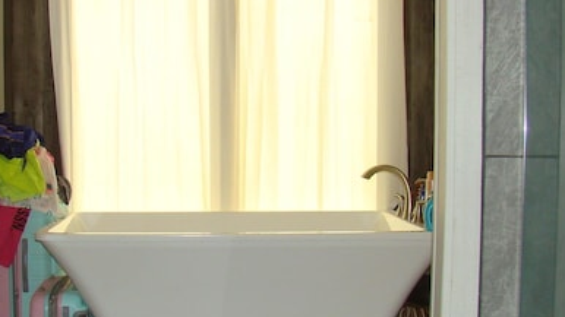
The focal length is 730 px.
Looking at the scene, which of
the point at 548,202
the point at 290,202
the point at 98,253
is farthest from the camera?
the point at 290,202

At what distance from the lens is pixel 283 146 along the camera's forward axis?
4.01 metres

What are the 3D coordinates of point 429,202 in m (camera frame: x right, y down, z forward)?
(0.65, 0.20, 3.32)

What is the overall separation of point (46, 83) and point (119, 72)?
405 millimetres

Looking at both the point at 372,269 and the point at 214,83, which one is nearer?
the point at 372,269

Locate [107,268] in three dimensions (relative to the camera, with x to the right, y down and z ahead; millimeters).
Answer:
(-701, 440, 2868)

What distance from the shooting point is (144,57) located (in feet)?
12.8

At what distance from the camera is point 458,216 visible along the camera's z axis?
1.95 meters

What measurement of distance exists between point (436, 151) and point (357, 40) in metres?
2.15

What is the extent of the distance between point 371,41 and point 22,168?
196cm

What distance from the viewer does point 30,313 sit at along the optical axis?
3167 mm

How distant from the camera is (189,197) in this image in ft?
13.0

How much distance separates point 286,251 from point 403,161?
1.35 metres

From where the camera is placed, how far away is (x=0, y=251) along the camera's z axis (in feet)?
11.0

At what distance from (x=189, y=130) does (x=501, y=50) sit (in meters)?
2.26

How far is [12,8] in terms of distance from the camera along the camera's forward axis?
3.84 m

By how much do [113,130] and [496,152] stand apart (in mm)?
2434

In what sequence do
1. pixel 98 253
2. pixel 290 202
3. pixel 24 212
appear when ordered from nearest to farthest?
pixel 98 253 < pixel 24 212 < pixel 290 202

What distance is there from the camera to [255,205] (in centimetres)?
401

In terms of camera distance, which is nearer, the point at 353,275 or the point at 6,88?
the point at 353,275

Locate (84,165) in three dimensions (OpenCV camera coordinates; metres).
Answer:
(-1.07, 0.04, 3.88)

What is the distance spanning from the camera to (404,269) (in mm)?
3000

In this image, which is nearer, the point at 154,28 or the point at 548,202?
the point at 548,202
